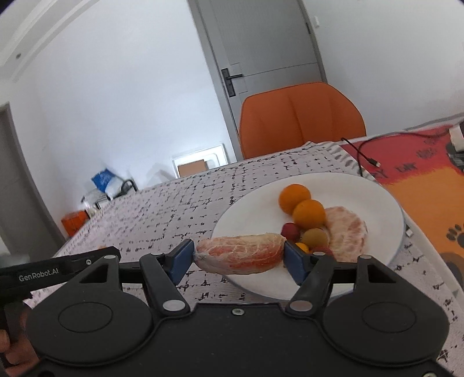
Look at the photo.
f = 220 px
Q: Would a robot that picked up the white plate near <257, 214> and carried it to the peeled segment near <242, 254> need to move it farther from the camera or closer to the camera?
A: Closer.
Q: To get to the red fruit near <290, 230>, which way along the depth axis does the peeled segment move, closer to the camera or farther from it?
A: Farther.
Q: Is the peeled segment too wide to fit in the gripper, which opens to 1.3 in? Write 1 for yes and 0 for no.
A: 0
